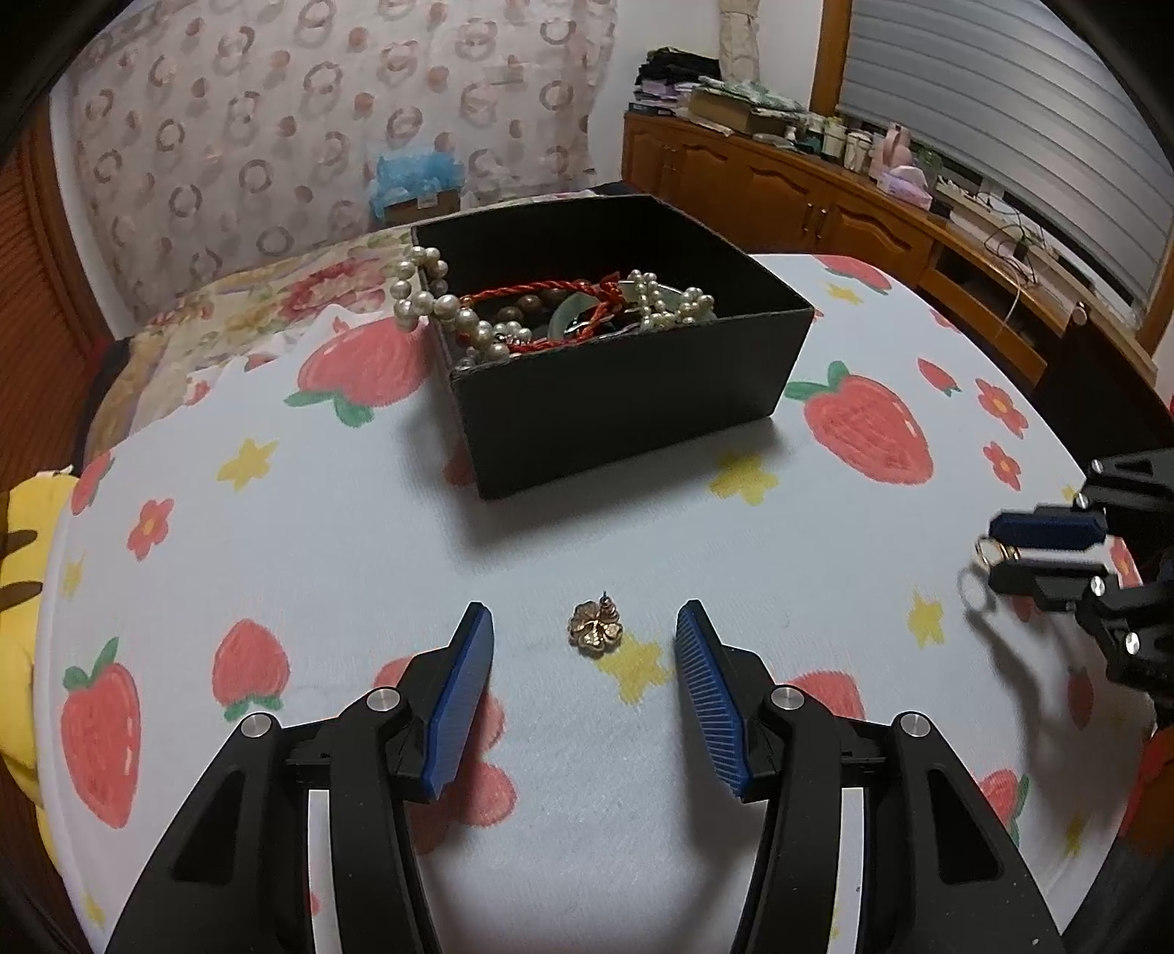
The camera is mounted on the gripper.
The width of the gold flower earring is 1.6 centimeters.
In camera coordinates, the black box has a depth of 13.9 centimeters.
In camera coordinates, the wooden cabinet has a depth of 97.2 centimeters.
